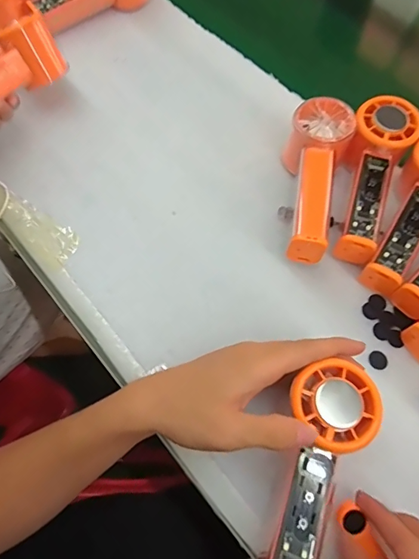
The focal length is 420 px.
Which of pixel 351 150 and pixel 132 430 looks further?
pixel 351 150

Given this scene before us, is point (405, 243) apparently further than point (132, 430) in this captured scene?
Yes

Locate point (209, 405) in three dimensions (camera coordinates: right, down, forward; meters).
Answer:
(-0.001, 0.078, 0.271)

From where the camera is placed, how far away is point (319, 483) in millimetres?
287

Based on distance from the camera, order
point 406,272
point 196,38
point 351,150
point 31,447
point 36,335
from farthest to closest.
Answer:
1. point 36,335
2. point 196,38
3. point 351,150
4. point 406,272
5. point 31,447

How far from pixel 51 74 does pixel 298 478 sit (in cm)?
41.1

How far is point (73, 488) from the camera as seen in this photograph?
326 millimetres

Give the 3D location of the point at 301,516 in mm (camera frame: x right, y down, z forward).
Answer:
(57, 148, 280)

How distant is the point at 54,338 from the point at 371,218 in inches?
30.20

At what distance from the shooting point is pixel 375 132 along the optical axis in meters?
0.384

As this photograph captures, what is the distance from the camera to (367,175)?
386mm

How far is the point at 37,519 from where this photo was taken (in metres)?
0.334

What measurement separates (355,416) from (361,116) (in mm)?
265

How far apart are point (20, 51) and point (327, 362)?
1.264 ft

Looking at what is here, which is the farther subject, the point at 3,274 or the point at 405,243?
the point at 3,274

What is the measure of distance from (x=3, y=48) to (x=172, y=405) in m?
0.362

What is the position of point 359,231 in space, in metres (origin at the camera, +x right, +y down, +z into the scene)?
(0.127, -0.042, 0.366)

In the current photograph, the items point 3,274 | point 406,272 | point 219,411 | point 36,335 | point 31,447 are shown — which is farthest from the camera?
point 36,335

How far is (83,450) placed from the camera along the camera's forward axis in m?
0.299

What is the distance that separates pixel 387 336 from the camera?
1.212ft

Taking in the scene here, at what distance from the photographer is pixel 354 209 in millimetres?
371

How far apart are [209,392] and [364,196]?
0.224 meters

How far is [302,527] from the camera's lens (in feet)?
0.905
